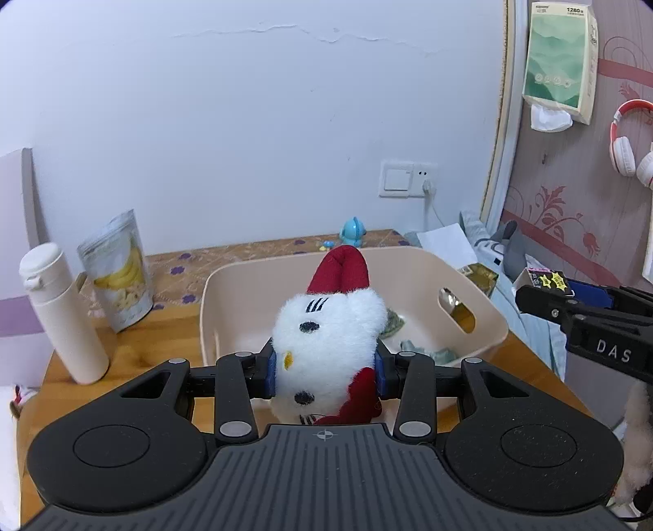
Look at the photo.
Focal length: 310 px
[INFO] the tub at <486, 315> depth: 300 mm
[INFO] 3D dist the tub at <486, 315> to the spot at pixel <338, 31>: 566 mm
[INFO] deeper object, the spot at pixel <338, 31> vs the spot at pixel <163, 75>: the spot at pixel <338, 31>
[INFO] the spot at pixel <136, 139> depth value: 447 mm
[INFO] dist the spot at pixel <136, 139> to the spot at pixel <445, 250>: 585 mm
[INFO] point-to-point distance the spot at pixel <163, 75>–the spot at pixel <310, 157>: 341 mm
